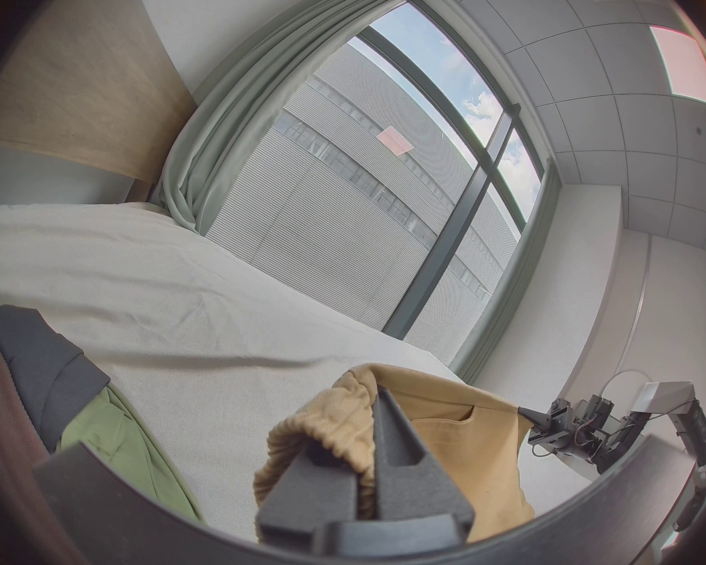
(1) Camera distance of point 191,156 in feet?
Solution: ~2.0 feet
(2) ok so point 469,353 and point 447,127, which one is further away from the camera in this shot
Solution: Point 469,353
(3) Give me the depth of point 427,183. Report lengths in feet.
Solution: ~4.2 feet
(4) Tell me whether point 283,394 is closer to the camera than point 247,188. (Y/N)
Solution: Y
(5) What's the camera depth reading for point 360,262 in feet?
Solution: ~4.1 feet
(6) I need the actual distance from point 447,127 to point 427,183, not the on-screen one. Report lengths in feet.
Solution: ~1.7 feet
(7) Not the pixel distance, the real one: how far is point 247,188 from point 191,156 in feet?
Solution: ~1.0 feet
